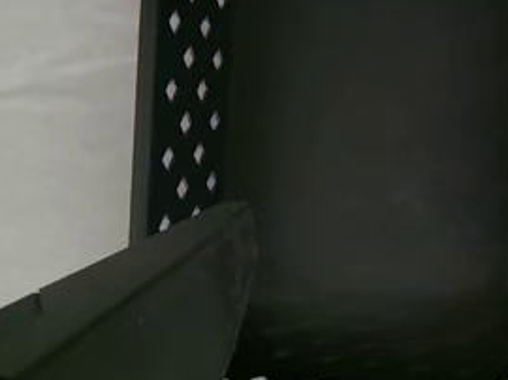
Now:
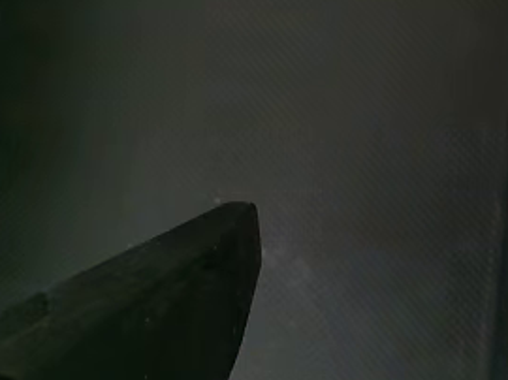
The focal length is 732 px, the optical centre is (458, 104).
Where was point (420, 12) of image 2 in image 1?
[475, 60]
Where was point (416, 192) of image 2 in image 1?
[478, 160]
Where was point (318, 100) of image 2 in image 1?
[421, 111]
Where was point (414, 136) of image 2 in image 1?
[476, 129]
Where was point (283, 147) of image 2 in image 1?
[403, 138]
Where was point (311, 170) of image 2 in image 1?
[419, 150]
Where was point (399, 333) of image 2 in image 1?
[473, 235]
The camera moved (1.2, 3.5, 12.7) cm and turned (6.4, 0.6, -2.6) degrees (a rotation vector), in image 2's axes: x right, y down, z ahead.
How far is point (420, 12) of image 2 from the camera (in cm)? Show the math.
Match in image 1: (475, 60)
Lens distortion: small
Without the rotation = (475, 60) rotated by (-6.4, -0.6, 2.6) degrees = (467, 142)
Shift in y = 142 - 12 = 130 px
Pixels from centre = 142 - 104 = 38 px
Depth = (focal length * move down - pixels from centre * move ahead) / shift = (732 * 3.5 - 38 * 12.7) / 130 = (2562 - 482.6) / 130 = 2079.4 / 130 = 16.0 cm
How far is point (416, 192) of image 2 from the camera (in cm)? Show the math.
Match in image 1: (478, 160)
Lens distortion: small
Without the rotation = (478, 160) rotated by (-6.4, -0.6, 2.6) degrees = (466, 244)
Shift in y = 244 - 192 = 52 px
Pixels from centre = 244 - 104 = 140 px
Depth = (focal length * move down - pixels from centre * move ahead) / shift = (732 * 3.5 - 140 * 12.7) / 52 = (2562 - 1778) / 52 = 784 / 52 = 15.1 cm
